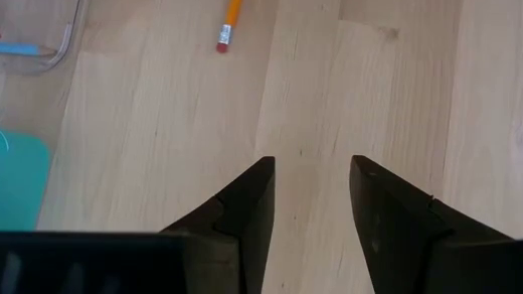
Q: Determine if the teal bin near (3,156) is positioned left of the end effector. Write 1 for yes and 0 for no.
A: 1
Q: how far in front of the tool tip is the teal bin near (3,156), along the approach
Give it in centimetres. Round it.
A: 7 centimetres
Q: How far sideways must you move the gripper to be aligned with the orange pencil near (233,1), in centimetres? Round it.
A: 5 centimetres to the left
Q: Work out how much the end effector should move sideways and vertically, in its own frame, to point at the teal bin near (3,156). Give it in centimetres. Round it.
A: 17 centimetres to the left, then 3 centimetres down
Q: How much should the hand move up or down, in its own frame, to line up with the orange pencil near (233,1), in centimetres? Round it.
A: 5 centimetres up
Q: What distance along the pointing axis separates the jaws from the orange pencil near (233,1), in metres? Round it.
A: 0.16 metres
